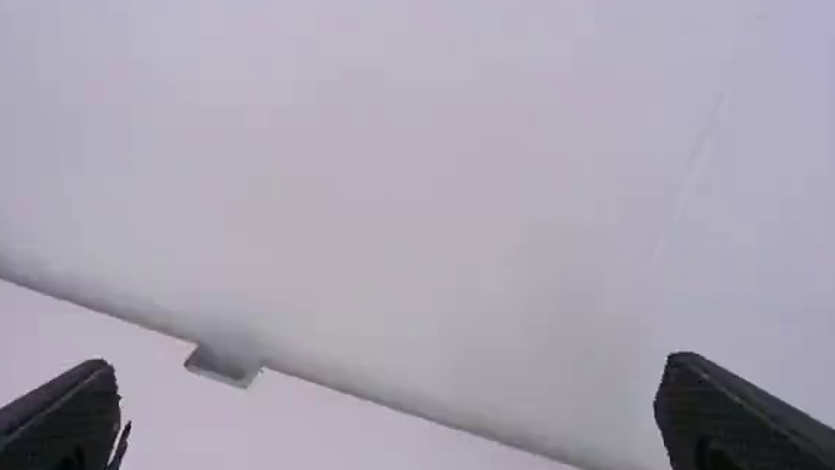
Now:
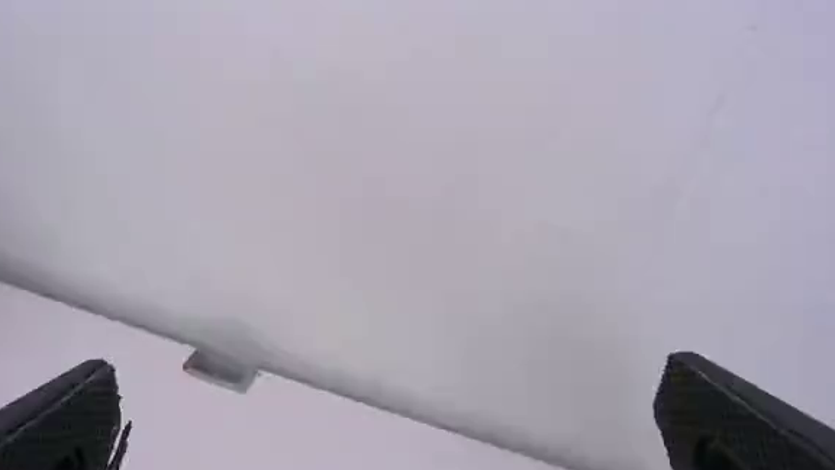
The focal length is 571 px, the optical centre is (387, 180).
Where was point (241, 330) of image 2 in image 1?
[243, 326]
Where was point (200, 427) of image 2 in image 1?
[202, 425]
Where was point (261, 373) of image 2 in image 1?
[264, 370]
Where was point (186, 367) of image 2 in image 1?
[187, 364]
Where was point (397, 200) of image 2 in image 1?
[400, 194]
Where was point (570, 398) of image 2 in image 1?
[578, 394]
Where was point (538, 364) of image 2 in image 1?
[545, 361]
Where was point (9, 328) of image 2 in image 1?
[9, 326]
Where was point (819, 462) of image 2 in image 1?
on the gripper
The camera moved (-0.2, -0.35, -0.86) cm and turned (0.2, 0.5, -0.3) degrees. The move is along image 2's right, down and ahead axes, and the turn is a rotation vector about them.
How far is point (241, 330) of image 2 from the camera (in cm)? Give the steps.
In image 1: (243, 326)
Lens distortion: small
Corrected for the turn = (243, 326) rotated by (-0.2, -0.5, 0.3) degrees = (237, 328)
Shift in x = 237 − 241 = -4 px, too small to triangulate
Estimated depth ≈ 55.4 cm
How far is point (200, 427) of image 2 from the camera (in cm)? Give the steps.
In image 1: (202, 425)
Lens distortion: small
Corrected for the turn = (202, 425) rotated by (-0.2, -0.5, 0.3) degrees = (195, 427)
Shift in x = 195 − 200 = -5 px, too small to triangulate
Estimated depth ≈ 47.4 cm
